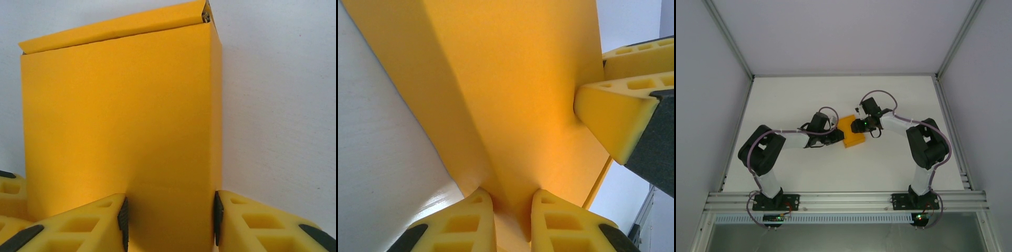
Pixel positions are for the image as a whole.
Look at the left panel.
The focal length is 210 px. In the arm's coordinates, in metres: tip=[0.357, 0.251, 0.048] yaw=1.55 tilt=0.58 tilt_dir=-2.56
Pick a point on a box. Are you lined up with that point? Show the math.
Box: pixel (121, 116)
Spot straight below the gripper: (171, 203)
Offset right in the image ≈ -0.017 m
Offset up in the image ≈ 0.040 m
Image right, in the arm's axes = (cos(yaw), sin(yaw)) = (cos(1.55), sin(1.55)) = (0.021, 1.000)
Image up, in the arm's axes = (-sin(yaw), cos(yaw)) = (-1.000, 0.021)
Move = offset right × image right + offset up × image up = -0.017 × (0.021, 1.000) + 0.040 × (-1.000, 0.021) = (-0.040, -0.016) m
Goal = tip + move = (0.357, 0.251) + (-0.040, -0.016) = (0.317, 0.235) m
Length of the move = √((-0.040)² + (-0.016)²) = 0.043 m
Lined up (within 0.02 m)? 0.043 ≥ 0.02, so no
